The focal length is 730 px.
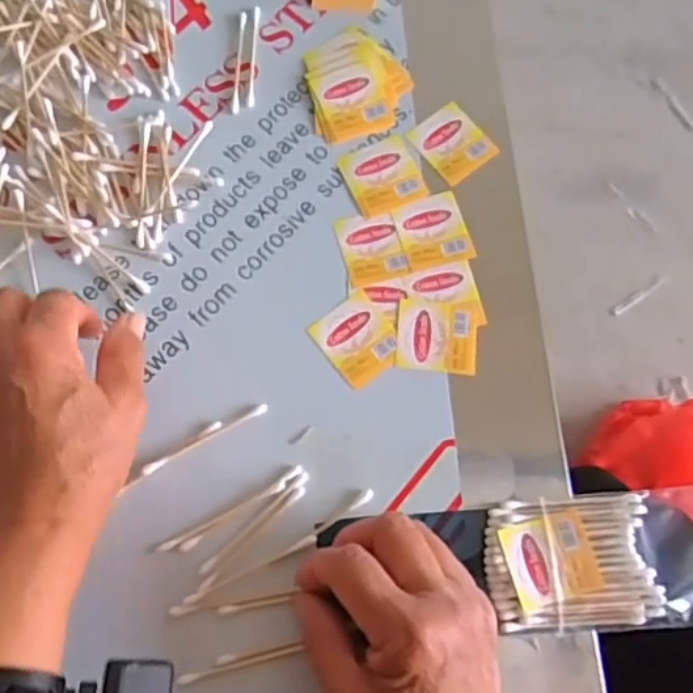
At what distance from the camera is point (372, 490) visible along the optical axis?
1.252 feet

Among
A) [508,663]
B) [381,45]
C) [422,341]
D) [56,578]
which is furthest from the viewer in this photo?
[381,45]

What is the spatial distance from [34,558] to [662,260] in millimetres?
840

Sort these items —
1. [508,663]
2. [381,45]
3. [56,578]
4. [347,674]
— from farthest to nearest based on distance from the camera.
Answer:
1. [381,45]
2. [508,663]
3. [347,674]
4. [56,578]

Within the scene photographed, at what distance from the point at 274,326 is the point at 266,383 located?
0.106ft

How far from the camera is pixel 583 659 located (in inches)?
14.40

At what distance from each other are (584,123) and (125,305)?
0.839 m

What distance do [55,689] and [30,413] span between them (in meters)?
0.105

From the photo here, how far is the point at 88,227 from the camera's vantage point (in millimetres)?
400

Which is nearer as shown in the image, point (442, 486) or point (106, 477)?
point (106, 477)

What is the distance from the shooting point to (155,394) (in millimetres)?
385

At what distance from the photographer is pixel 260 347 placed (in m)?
0.397

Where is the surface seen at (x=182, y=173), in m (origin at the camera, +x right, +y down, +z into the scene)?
(-0.094, -0.100, 0.414)

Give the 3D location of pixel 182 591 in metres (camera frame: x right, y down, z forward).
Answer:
(-0.081, 0.120, 0.358)

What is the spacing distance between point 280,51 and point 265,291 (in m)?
0.157

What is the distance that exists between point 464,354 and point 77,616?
0.768 feet

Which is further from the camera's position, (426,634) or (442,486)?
(442,486)

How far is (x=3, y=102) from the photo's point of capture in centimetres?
41.2

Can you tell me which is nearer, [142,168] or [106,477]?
[106,477]

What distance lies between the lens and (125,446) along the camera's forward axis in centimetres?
31.8

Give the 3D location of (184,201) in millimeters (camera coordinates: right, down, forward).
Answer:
(-94, -84, 414)

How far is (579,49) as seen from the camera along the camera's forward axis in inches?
42.24

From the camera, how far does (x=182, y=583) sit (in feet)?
1.177
